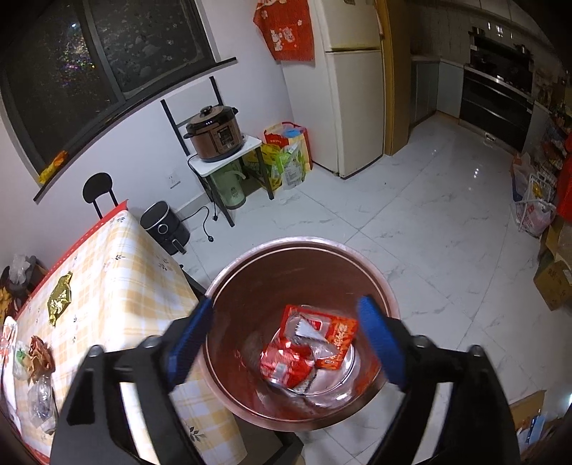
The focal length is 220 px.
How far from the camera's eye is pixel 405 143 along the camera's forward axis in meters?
1.584

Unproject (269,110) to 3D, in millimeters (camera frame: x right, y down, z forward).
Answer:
(-116, -943, 1435)

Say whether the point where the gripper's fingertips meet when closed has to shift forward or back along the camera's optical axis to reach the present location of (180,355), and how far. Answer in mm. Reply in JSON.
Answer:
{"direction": "back", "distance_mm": 59}

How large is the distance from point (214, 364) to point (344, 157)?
52.51 inches

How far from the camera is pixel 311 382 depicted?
1.166ft

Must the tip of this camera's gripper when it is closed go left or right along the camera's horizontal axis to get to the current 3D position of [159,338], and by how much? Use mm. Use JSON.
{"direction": "left", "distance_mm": 54}

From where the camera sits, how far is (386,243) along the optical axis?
3.537ft

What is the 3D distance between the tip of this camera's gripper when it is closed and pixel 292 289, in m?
0.252

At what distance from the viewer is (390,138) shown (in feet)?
4.609

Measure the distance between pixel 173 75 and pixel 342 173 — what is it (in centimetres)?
133.6

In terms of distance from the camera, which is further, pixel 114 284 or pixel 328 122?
pixel 328 122

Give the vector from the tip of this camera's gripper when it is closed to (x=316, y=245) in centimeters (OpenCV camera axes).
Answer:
(4.4, -2.7, 17.7)

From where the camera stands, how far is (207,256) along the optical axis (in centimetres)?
127.2

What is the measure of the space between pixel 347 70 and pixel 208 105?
0.872 metres

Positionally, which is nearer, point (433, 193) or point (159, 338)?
point (159, 338)

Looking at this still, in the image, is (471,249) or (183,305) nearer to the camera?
(183,305)

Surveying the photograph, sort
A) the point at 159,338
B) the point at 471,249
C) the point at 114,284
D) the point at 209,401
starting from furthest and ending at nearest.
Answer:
1. the point at 471,249
2. the point at 114,284
3. the point at 209,401
4. the point at 159,338

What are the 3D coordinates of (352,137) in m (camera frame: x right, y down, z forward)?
(0.420, -0.626, 1.221)

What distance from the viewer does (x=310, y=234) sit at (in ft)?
4.007

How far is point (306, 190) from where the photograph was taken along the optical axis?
4.765 feet

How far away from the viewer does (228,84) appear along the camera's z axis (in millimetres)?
1149

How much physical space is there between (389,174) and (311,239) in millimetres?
1365

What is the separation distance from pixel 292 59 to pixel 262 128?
2.006 ft

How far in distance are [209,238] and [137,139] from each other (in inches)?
31.63

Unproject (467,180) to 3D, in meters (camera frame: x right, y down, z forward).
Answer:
(1.411, -0.443, 1.219)

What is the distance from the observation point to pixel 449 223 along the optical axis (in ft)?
3.451

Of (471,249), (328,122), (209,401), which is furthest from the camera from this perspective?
(328,122)
